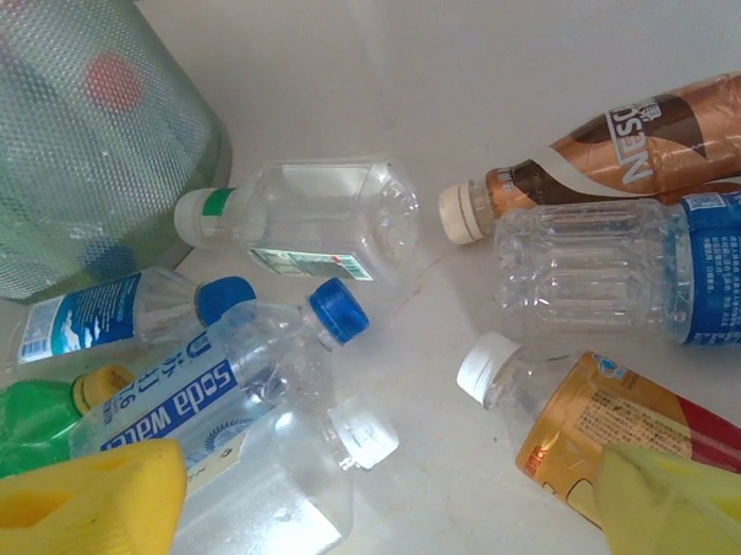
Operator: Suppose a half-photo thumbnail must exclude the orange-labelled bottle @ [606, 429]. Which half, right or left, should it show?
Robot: left
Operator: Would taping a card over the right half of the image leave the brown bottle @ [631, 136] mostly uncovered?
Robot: no
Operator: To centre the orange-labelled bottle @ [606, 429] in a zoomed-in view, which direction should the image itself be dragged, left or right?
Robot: left
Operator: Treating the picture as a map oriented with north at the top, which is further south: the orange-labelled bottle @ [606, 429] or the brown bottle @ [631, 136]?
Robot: the orange-labelled bottle
